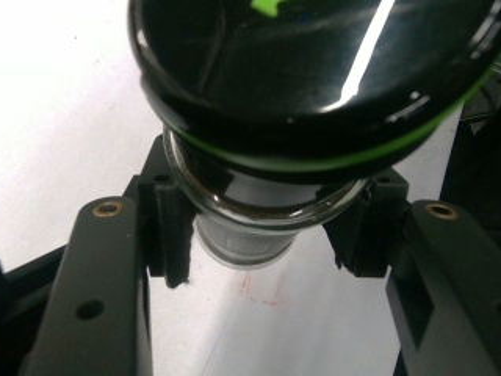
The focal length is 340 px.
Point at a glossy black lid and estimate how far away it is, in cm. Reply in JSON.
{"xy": [310, 88], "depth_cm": 5.3}
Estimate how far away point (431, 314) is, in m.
0.063
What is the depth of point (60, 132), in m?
0.246
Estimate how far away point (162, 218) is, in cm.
8.9
